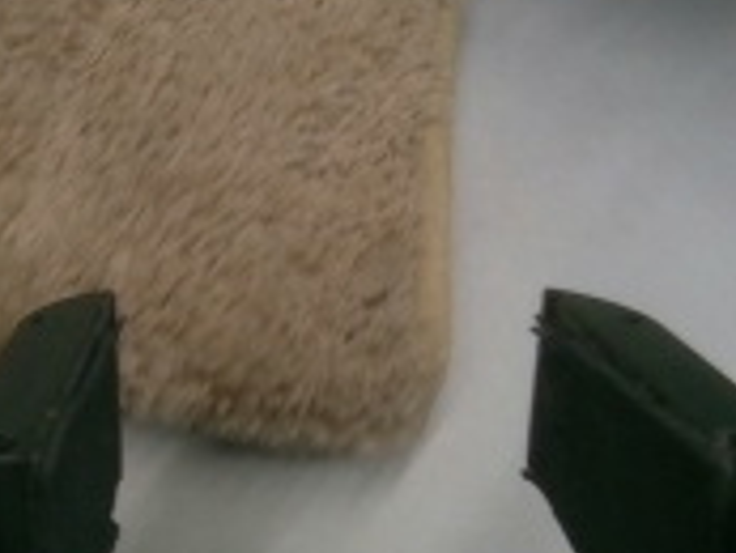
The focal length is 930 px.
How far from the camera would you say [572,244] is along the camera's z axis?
18.6cm

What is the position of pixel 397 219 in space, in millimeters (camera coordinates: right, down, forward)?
(4, -9, 157)

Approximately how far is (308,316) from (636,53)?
120 millimetres

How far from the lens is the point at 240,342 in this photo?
0.137m

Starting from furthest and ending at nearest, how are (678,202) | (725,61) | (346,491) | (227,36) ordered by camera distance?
(725,61) → (678,202) → (227,36) → (346,491)

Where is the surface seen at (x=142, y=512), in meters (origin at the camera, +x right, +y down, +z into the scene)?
(-0.034, 0.036, 0.135)

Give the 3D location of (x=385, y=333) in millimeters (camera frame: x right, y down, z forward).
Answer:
(2, 9, 143)

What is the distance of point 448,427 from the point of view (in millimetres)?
157

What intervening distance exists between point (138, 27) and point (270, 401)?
76 mm

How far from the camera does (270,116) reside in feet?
0.534

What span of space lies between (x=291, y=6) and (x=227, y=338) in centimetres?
7.4

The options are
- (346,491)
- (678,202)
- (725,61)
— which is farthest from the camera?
(725,61)

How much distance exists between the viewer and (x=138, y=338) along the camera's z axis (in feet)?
0.437

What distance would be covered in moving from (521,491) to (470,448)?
0.010m

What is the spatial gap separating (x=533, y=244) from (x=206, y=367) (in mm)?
77

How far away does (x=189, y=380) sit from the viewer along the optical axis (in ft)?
0.435

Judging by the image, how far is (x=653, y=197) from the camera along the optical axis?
19.8cm

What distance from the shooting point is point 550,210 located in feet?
0.622

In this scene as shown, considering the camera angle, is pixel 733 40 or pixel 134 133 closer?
pixel 134 133

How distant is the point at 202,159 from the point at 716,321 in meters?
0.102

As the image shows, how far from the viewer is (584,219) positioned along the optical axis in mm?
190

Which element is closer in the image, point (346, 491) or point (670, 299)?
point (346, 491)

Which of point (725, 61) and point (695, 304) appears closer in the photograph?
point (695, 304)
